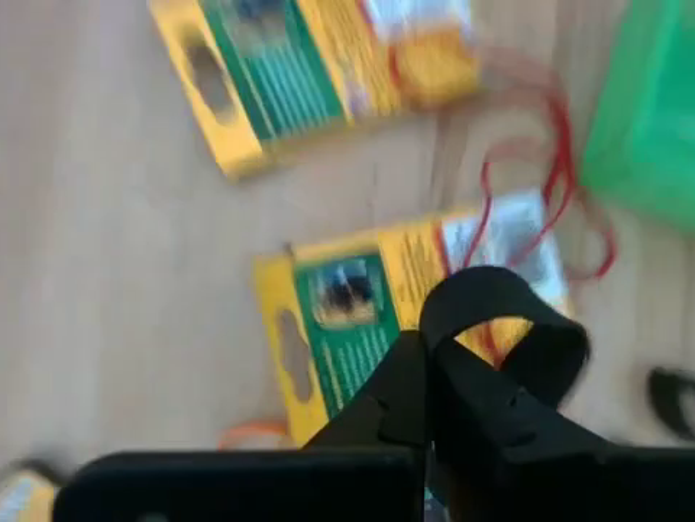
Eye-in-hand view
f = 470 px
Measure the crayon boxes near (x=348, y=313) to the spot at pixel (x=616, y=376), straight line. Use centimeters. 11.3cm
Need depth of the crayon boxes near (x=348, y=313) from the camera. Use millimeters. 168mm
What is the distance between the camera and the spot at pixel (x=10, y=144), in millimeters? 177mm
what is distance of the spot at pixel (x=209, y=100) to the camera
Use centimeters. 17.2cm
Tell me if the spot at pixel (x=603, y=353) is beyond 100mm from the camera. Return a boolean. true
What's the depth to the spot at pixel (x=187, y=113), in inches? 7.2in
